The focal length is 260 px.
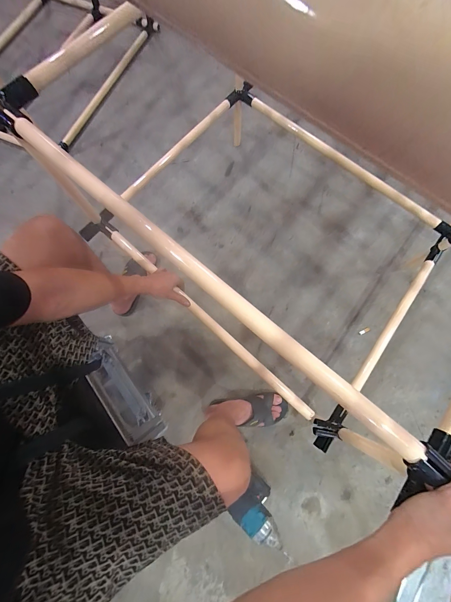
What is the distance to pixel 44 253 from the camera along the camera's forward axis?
43.1 centimetres

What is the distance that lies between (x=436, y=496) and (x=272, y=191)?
102.0cm

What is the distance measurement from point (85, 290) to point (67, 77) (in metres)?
0.92

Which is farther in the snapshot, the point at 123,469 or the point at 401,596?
the point at 401,596

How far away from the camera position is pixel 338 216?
39.54 inches

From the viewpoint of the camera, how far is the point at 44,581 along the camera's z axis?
316 mm

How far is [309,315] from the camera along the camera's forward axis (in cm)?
91.0

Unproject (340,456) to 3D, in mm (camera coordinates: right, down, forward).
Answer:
(345, 468, 785)

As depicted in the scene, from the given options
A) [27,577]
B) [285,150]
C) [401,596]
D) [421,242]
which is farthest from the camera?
[285,150]

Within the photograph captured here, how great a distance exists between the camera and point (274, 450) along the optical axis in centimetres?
81.6

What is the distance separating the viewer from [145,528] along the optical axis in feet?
1.07

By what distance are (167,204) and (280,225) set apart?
0.45m

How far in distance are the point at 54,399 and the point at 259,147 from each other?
113.3cm

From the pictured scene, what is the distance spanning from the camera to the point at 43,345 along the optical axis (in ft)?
1.47

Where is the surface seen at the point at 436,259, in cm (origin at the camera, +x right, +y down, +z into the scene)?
(66.3, -13.1, 82.1)

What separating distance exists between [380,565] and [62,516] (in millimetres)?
374

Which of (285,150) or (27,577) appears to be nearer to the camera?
(27,577)

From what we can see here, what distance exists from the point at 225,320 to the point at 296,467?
0.51 meters

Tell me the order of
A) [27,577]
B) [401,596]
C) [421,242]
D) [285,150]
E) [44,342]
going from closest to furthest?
[27,577]
[44,342]
[401,596]
[421,242]
[285,150]

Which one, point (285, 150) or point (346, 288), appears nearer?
point (346, 288)

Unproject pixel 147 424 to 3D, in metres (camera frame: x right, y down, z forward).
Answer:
(-0.193, 0.306, 0.648)

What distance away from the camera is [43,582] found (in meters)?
0.32

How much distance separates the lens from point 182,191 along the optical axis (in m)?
1.00
